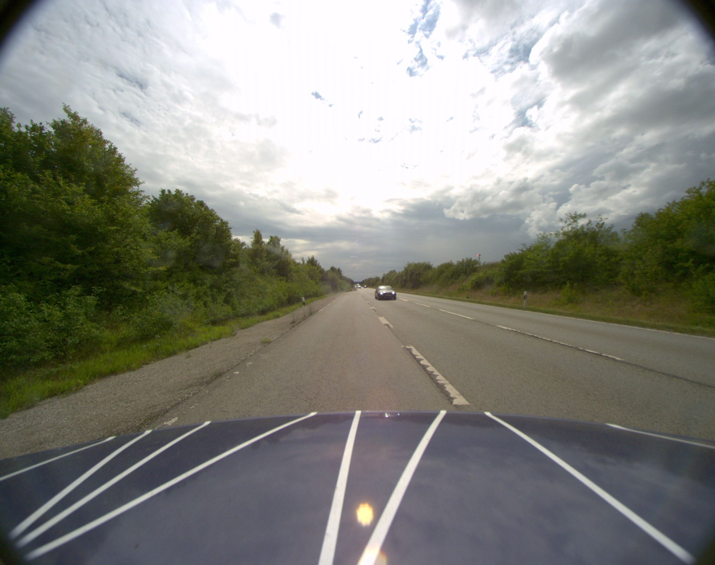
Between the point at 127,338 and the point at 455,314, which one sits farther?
the point at 455,314

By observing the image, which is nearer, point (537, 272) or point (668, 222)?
point (668, 222)

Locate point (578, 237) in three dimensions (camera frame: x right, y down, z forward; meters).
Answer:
(16.17, -3.51, 18.48)

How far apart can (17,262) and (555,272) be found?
25.6 metres

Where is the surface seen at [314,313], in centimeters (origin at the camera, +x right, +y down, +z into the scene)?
(-276, 175, 1571)

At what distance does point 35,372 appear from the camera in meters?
5.02

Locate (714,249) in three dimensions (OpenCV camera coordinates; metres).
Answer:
(15.03, -1.52, 10.61)

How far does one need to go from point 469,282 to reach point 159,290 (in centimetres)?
3063

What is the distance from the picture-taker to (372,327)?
9.99 metres

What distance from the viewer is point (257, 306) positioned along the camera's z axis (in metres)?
15.6

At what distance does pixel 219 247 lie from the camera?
48.7 feet

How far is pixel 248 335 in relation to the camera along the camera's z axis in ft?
33.7

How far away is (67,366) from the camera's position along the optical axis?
5487mm

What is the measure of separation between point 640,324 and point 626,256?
803 cm

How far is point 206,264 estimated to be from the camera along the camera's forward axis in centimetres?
1442

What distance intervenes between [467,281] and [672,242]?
2038 cm

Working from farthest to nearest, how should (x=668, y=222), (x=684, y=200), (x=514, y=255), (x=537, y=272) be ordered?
(x=514, y=255) → (x=537, y=272) → (x=684, y=200) → (x=668, y=222)

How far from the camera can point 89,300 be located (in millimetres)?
6641

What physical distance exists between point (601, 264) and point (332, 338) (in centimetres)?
1649

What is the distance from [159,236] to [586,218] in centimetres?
2745

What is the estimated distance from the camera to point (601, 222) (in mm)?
18053

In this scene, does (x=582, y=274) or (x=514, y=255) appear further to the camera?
(x=514, y=255)

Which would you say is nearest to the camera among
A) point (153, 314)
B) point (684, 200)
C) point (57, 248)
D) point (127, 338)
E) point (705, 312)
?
point (57, 248)
